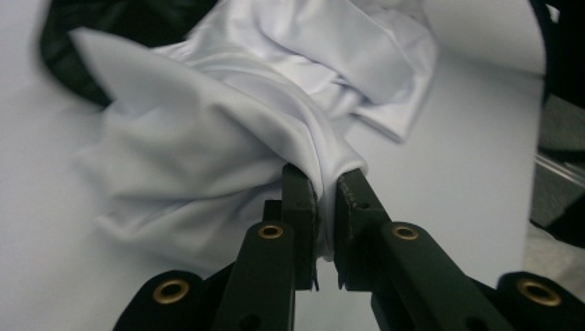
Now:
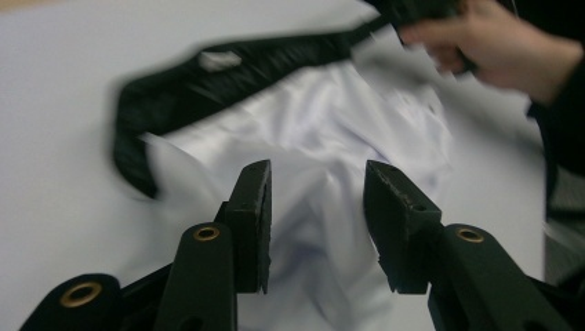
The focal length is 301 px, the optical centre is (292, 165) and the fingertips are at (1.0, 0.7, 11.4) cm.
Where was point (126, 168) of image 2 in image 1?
[61, 70]
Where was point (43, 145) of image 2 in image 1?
out of view
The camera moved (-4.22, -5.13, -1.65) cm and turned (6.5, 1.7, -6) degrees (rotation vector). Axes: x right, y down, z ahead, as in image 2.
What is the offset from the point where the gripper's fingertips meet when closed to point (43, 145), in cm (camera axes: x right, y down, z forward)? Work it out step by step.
In image 1: out of view, so can't triangulate
Depth ≈ 20.9 cm
Right of the camera ≈ -17.5 cm
Down from the camera ≈ -1.4 cm
Offset = (right, down, depth) − fingertips = (-17.5, -1.4, 20.9) − (1.0, 0.7, 11.4) = (-18.5, -2.1, 9.5) cm
If I closed now, would that point be between the fingertips? no
